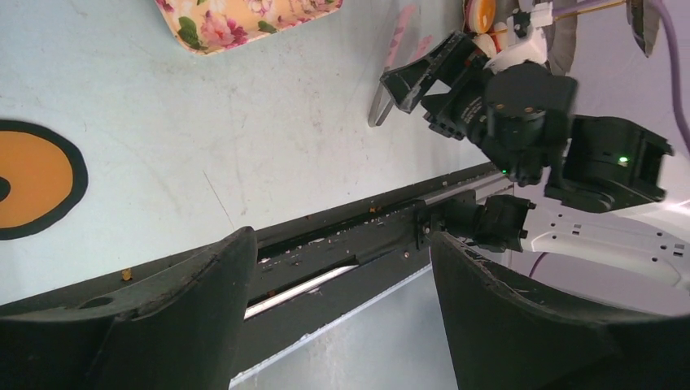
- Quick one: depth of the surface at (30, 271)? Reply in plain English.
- The camera is separated from the surface at (30, 271) by 255mm.
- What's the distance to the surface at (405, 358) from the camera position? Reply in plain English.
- The depth of the surface at (405, 358) is 612mm.
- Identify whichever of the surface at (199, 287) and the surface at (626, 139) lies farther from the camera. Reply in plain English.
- Comparing the surface at (626, 139) and the surface at (199, 287), the more distant object is the surface at (626, 139).
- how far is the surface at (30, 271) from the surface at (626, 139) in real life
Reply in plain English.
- Taking depth into account, the surface at (626, 139) and the surface at (30, 271) are 483mm apart.
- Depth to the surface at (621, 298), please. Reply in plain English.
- Measured from the camera, the surface at (621, 298) is 741mm away.
